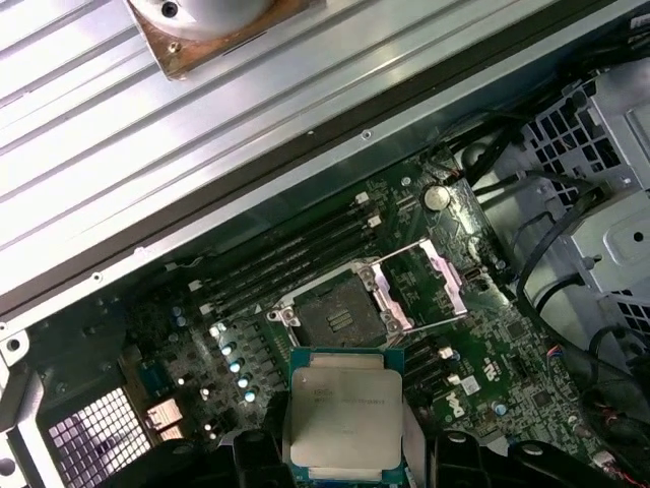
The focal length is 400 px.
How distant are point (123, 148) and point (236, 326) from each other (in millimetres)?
192

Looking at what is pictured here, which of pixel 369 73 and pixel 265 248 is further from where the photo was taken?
pixel 369 73

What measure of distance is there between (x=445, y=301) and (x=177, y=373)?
0.228m

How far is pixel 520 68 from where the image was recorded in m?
0.179

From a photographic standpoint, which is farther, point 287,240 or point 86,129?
point 86,129

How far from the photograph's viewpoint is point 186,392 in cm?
32.6

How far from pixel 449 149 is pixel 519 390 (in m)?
0.203

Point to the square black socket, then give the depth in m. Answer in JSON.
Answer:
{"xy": [341, 310], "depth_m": 0.326}

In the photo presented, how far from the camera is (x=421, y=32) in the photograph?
0.355m

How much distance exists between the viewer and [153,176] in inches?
14.19

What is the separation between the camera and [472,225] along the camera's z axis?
0.327 m

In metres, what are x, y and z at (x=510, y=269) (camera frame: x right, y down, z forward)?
(0.151, 0.016, 0.323)

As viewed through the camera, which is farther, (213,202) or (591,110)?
(591,110)

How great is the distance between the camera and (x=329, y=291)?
1.069ft

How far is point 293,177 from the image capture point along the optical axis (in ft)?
0.591

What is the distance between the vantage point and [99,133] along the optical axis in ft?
1.190

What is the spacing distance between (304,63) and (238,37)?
0.061 meters

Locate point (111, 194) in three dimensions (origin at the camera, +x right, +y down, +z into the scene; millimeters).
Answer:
(-192, -49, 360)
